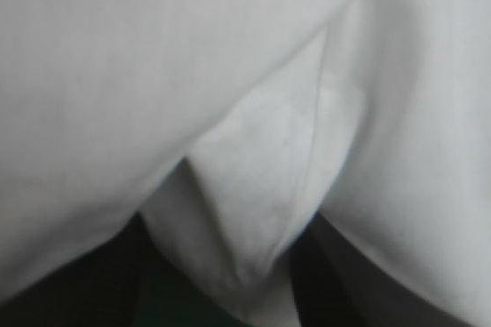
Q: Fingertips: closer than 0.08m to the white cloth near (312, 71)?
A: Yes
